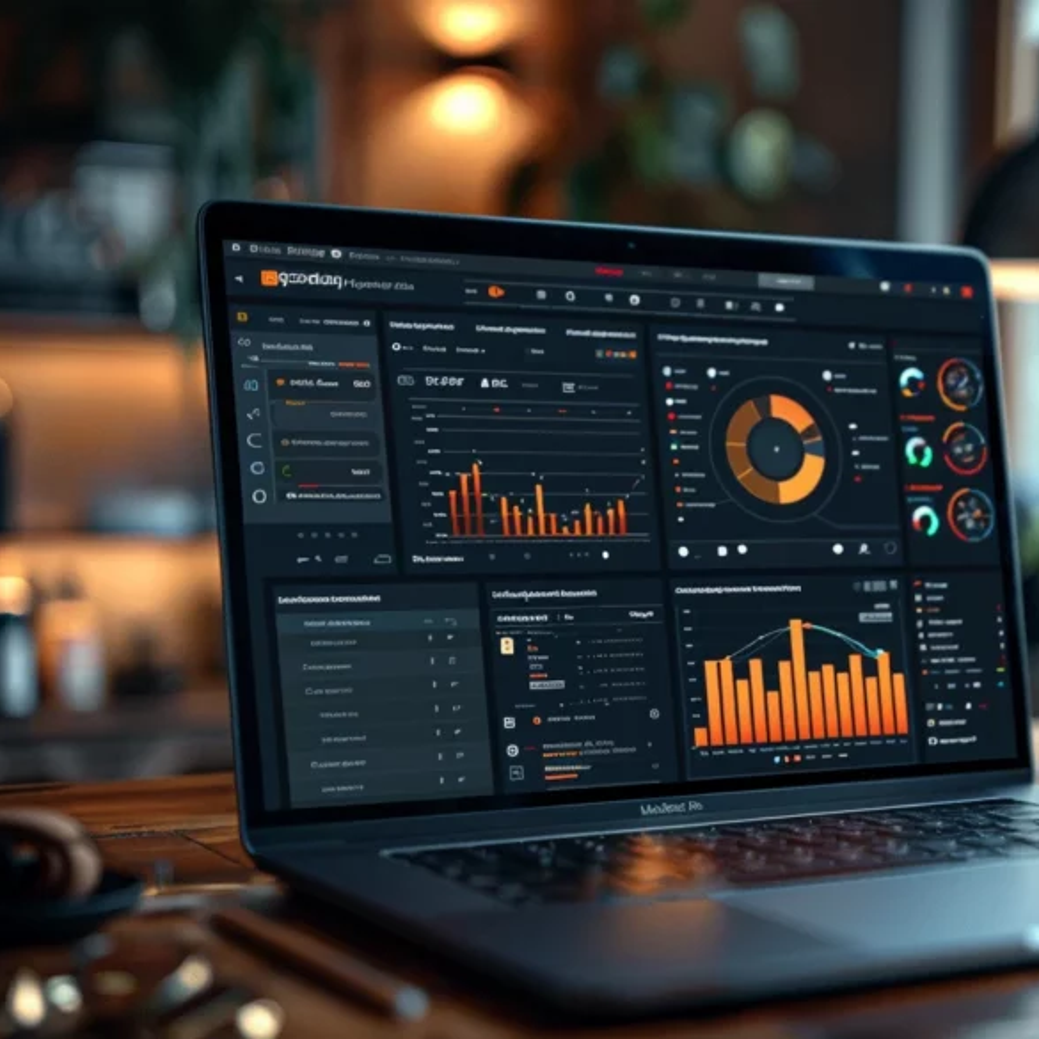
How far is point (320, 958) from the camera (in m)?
0.74
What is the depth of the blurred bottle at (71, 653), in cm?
354.1
